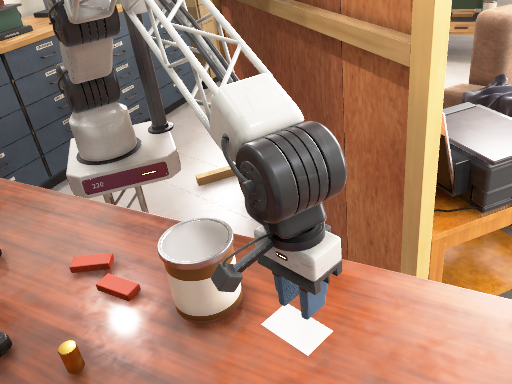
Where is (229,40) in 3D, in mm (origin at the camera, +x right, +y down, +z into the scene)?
(-32, -186, 588)

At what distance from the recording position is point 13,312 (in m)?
0.764

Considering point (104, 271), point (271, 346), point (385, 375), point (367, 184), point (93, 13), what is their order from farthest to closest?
point (367, 184) > point (93, 13) > point (104, 271) > point (271, 346) > point (385, 375)

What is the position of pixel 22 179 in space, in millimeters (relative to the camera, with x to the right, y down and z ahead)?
(-1292, -69, 2654)

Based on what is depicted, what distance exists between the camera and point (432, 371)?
0.581 m

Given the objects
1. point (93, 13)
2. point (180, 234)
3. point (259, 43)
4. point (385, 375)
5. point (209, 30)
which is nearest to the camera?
point (385, 375)

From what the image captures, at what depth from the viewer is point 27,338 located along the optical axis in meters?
0.711

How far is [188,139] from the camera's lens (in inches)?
129.10

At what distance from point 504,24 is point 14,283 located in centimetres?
199.3

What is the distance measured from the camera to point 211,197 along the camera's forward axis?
259.3 centimetres

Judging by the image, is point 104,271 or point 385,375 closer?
point 385,375

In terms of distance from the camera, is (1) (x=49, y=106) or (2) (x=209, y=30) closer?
(1) (x=49, y=106)

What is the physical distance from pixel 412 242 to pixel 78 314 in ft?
2.658

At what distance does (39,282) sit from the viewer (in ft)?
2.691

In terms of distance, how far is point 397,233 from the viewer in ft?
4.388

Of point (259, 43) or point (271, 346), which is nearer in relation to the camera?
point (271, 346)

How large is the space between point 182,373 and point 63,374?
6.52 inches

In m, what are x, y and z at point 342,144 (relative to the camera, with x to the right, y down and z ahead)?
(0.271, -0.149, 1.502)

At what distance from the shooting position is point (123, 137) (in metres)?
1.508

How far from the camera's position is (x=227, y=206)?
8.193 feet

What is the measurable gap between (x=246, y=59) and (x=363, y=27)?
1.096 metres

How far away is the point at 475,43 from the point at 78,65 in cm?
168.8

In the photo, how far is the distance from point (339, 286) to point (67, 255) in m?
0.496
